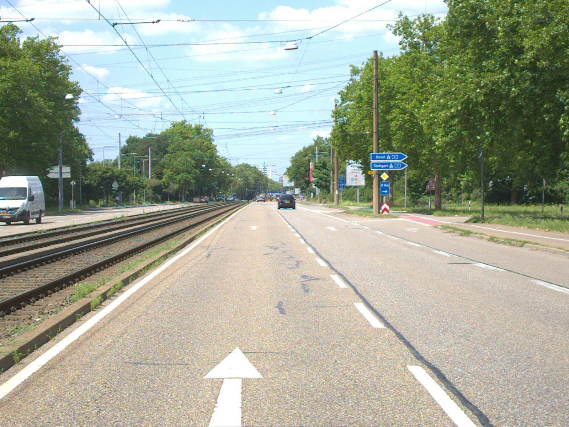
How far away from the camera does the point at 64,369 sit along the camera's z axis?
34.8ft

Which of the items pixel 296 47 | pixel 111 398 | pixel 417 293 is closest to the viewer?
pixel 111 398

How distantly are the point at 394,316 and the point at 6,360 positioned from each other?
637cm

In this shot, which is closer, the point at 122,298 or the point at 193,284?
the point at 122,298

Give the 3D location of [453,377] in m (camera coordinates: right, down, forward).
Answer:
(1.45, 1.39, 10.45)

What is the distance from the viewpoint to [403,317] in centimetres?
1544

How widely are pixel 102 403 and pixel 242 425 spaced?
1316 millimetres

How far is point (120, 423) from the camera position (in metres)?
8.18

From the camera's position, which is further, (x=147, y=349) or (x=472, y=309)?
(x=472, y=309)

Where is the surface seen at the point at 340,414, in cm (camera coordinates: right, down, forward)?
(39, 140, 854)

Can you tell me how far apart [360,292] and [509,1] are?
3368 centimetres

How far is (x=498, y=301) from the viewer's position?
58.5 ft

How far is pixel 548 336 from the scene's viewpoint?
44.2ft

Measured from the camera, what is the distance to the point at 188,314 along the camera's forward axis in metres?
15.4

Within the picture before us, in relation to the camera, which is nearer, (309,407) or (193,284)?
(309,407)

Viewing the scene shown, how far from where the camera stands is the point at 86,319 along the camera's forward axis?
14057 millimetres

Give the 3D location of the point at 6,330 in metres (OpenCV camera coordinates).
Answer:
(-3.13, 1.31, 13.71)

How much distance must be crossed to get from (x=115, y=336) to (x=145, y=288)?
5.91m

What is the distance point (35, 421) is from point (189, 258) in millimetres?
19846

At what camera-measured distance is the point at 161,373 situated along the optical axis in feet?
34.3

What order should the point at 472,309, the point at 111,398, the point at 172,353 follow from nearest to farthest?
the point at 111,398, the point at 172,353, the point at 472,309

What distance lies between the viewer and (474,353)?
12050 mm

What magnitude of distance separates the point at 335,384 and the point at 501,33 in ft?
146
